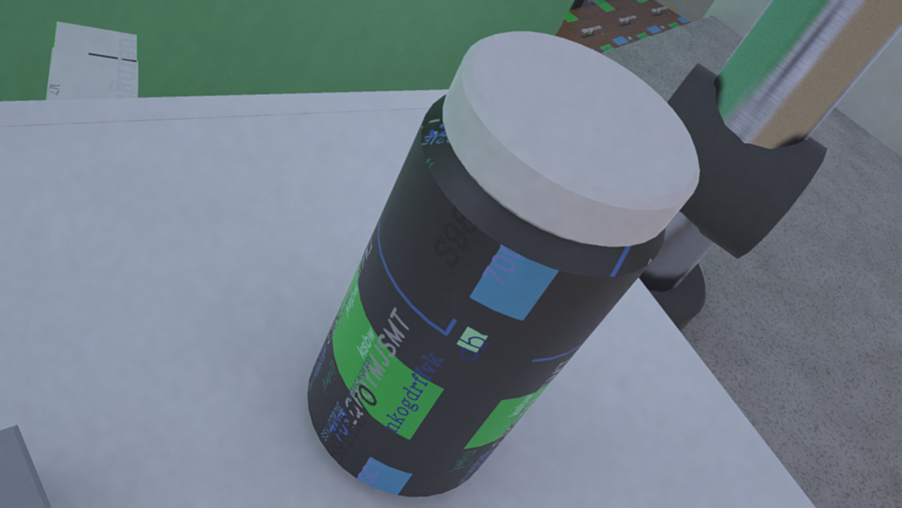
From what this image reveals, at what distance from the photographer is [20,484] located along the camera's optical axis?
176 millimetres

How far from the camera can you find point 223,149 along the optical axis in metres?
0.31

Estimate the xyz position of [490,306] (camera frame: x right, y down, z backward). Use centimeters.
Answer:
(0.9, 1.2, -17.0)

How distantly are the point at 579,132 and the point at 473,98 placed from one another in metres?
0.02

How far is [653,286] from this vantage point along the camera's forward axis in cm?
64.4

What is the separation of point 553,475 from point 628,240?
130 mm

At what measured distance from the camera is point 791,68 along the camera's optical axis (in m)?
0.52

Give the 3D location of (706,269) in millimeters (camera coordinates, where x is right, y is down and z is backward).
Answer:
(253, 15, -762)

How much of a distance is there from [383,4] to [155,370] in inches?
33.35

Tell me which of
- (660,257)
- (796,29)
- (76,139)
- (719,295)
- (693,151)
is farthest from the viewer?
(719,295)

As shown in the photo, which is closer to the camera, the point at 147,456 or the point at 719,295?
the point at 147,456

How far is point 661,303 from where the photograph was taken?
0.64m

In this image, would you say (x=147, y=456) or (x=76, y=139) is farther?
(x=76, y=139)

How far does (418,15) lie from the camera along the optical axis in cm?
107.9

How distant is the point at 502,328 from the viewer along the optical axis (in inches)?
6.86

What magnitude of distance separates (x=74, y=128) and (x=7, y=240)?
6.0 centimetres

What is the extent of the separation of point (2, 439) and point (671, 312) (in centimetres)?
54.1

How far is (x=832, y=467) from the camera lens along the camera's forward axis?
639 millimetres

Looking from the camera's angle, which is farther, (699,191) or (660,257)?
(660,257)

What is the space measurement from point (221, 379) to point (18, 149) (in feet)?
0.38

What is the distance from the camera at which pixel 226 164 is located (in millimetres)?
305

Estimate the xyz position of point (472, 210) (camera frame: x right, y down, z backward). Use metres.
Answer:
(0.004, -0.009, -0.160)

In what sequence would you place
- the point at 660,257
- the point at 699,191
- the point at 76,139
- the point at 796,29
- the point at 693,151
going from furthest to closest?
the point at 660,257
the point at 699,191
the point at 796,29
the point at 76,139
the point at 693,151
